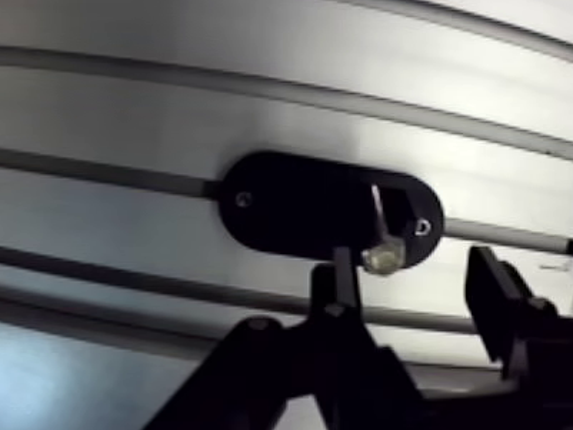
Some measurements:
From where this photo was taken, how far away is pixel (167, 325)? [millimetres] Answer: 265
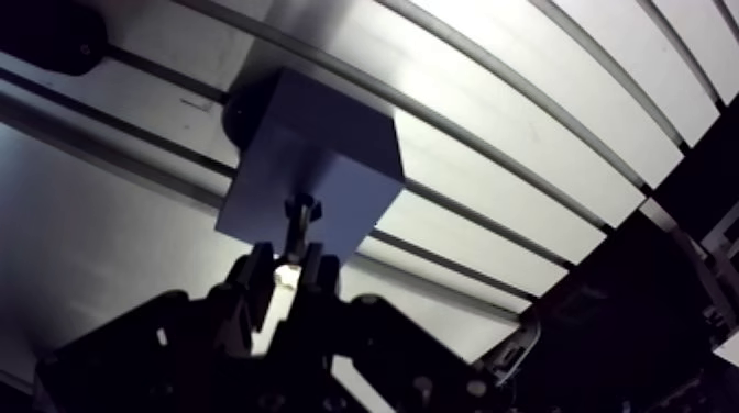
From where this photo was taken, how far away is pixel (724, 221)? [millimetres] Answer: 1644
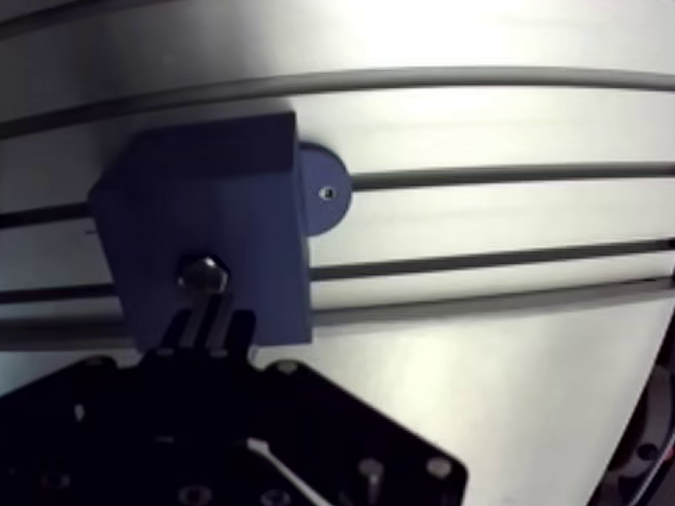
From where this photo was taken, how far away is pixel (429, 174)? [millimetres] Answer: 261
